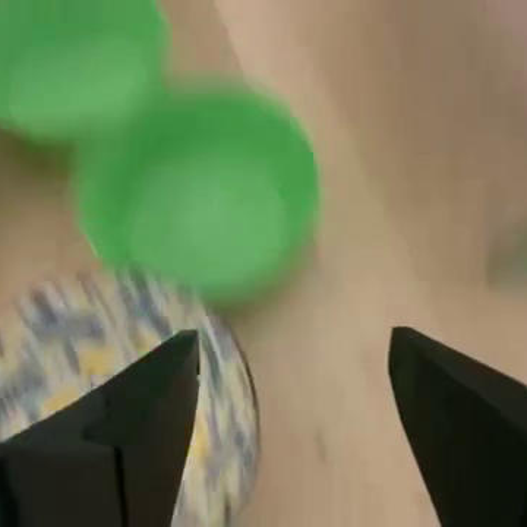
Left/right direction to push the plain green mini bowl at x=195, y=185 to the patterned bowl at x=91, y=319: left.
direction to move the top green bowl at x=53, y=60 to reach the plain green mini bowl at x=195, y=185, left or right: right
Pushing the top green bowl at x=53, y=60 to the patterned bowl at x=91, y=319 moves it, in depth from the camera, closer
